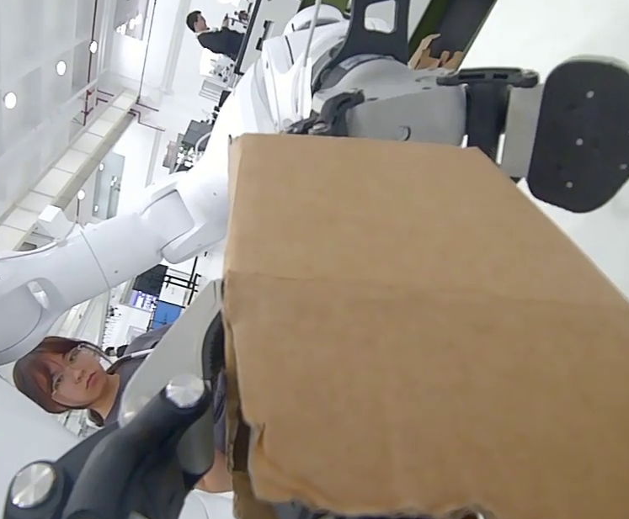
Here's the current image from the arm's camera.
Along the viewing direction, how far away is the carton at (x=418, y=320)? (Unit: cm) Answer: 8cm
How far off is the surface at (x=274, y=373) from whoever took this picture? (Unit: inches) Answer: 3in
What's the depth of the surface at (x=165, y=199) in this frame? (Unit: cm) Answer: 42cm
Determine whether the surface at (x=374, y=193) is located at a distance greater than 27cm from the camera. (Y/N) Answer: N
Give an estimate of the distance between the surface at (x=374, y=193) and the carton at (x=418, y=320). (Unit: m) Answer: 0.04m
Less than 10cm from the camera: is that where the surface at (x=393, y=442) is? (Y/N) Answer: Y
